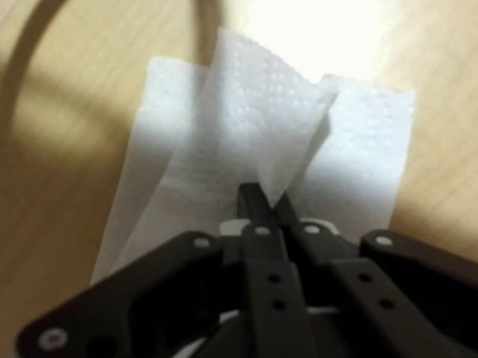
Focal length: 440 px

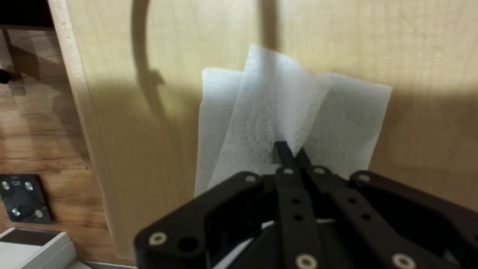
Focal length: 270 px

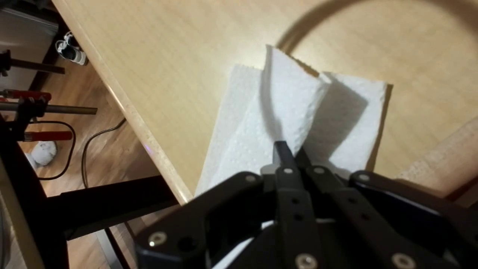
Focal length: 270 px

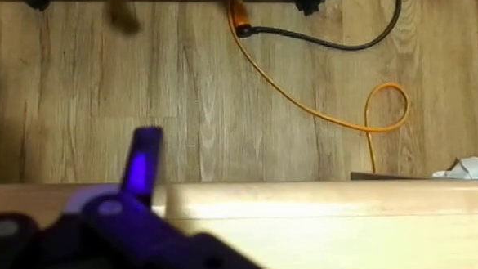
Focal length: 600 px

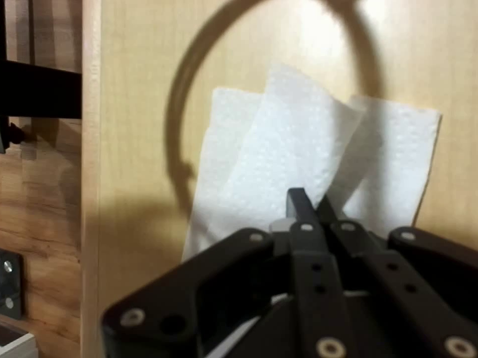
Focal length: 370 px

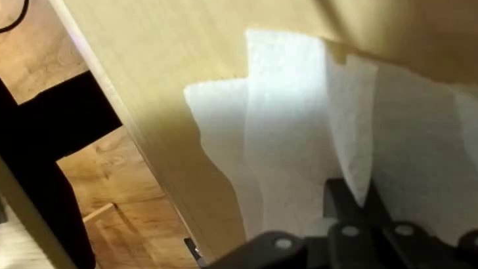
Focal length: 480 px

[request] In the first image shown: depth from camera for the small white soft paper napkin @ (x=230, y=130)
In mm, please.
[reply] 174
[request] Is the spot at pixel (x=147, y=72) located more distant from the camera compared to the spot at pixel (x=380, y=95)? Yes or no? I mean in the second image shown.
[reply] Yes
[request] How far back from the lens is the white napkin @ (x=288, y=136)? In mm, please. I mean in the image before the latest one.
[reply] 168
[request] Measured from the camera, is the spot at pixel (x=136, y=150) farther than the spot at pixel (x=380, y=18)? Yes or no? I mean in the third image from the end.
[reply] No
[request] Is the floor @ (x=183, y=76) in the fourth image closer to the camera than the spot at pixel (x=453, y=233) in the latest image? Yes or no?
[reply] No
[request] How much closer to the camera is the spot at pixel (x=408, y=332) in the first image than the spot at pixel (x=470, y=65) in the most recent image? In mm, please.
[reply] 45
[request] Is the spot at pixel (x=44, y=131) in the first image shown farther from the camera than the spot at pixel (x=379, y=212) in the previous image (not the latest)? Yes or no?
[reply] Yes
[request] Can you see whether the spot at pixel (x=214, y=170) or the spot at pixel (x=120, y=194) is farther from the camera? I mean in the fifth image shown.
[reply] spot at pixel (x=120, y=194)
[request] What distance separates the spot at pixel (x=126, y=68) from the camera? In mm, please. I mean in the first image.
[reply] 190
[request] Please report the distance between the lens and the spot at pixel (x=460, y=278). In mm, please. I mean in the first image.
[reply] 112
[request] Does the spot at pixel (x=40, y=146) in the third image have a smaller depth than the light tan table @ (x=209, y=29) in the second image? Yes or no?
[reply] No
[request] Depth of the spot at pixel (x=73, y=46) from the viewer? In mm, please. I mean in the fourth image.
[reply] 1221
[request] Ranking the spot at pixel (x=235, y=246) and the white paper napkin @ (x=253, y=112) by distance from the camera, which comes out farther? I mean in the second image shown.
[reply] white paper napkin @ (x=253, y=112)
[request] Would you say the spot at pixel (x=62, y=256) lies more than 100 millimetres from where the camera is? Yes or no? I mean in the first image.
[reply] Yes
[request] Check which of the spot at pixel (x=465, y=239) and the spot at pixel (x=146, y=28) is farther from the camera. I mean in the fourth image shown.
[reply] spot at pixel (x=146, y=28)
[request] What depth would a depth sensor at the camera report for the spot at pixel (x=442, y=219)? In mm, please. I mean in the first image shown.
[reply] 173
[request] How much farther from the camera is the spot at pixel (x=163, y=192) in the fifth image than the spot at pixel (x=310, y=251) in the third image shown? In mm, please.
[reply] 143
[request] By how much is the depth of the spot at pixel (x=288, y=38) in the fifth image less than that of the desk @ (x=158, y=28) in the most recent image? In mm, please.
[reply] 26
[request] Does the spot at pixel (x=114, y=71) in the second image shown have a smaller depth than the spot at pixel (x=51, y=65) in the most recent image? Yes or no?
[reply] Yes
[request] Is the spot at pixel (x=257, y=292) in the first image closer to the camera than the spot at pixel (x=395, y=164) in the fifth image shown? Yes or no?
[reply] Yes
